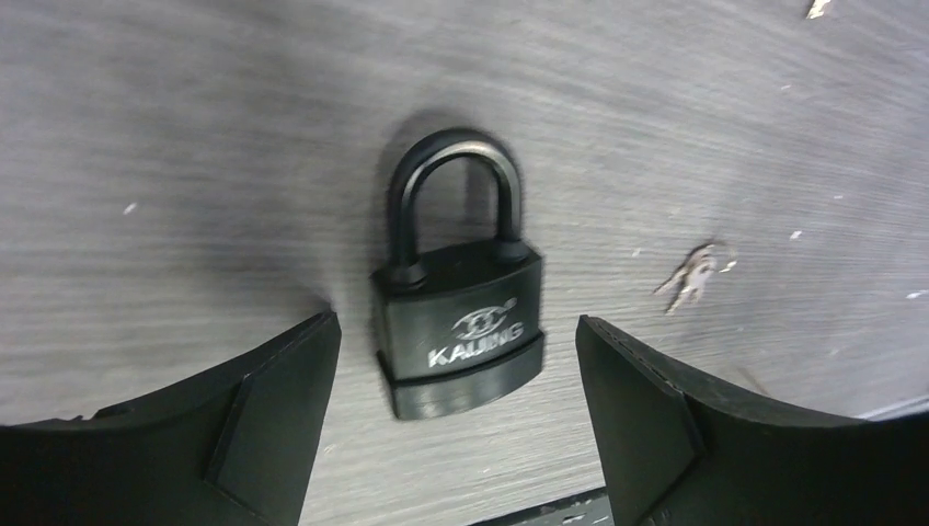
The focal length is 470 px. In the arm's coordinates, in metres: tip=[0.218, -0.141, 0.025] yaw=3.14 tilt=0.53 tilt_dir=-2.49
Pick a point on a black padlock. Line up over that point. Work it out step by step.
Black padlock: pixel (456, 293)
Spot straight below the gripper: (454, 322)
Offset right in the image ≈ -0.002 m
Offset up in the image ≈ 0.016 m
Image right, in the arm's axes = (cos(yaw), sin(yaw)) = (cos(3.14), sin(3.14)) = (-1.000, 0.002)
Image up, in the arm's axes = (-sin(yaw), cos(yaw)) = (-0.002, -1.000)
Move = offset right × image right + offset up × image up = -0.002 × (-1.000, 0.002) + 0.016 × (-0.002, -1.000) = (0.002, -0.016) m
Goal = tip + move = (0.218, -0.141) + (0.002, -0.016) = (0.220, -0.157) m
Length of the move = √(0.002² + (-0.016)²) = 0.016 m
Lined up before moving (within 0.02 m)? 0.016 < 0.02, so yes
